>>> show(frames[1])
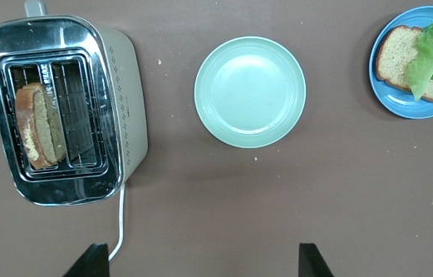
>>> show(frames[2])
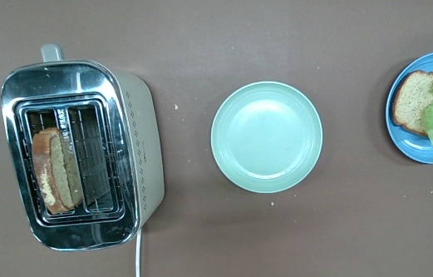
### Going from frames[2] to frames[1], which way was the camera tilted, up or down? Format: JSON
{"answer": "down"}

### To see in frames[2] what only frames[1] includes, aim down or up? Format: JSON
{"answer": "down"}

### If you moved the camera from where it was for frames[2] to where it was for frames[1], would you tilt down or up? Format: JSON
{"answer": "down"}

